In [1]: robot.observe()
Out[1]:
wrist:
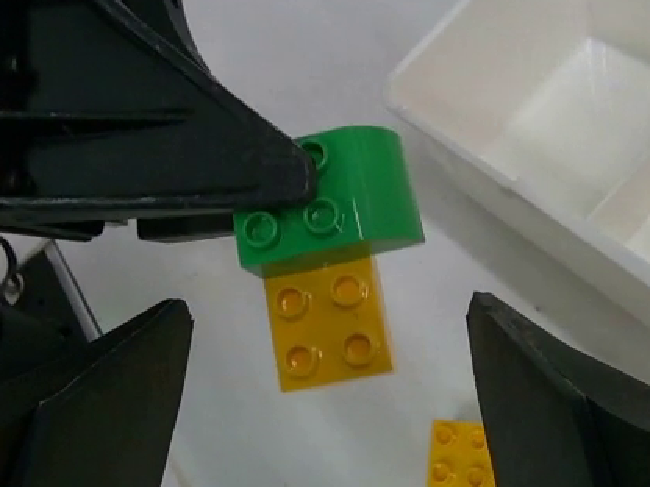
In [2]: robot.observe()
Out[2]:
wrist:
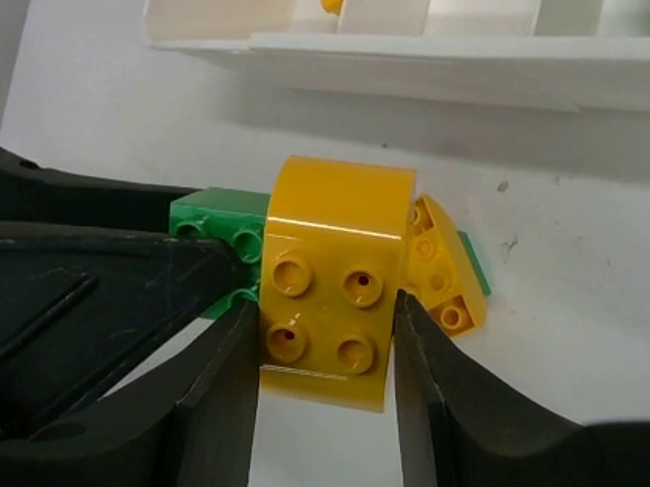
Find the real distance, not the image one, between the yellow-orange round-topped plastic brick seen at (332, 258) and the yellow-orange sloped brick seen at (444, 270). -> Approximately 0.132 m.
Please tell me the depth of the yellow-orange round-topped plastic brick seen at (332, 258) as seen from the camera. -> Approximately 0.136 m.
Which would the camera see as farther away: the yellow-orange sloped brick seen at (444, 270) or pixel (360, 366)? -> The yellow-orange sloped brick seen at (444, 270) is farther.
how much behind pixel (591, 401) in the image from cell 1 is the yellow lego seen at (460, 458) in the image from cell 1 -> My estimate is 0.191 m.
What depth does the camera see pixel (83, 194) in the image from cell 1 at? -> Roughly 0.157 m.
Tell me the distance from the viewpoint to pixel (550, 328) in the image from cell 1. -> Depth: 0.304 m.
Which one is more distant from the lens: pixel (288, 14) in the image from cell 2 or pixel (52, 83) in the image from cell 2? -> Pixel (52, 83) in the image from cell 2, I'd say.
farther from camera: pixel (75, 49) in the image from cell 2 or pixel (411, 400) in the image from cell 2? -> Pixel (75, 49) in the image from cell 2 is farther.
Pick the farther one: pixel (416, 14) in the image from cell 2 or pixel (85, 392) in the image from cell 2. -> Pixel (416, 14) in the image from cell 2 is farther.
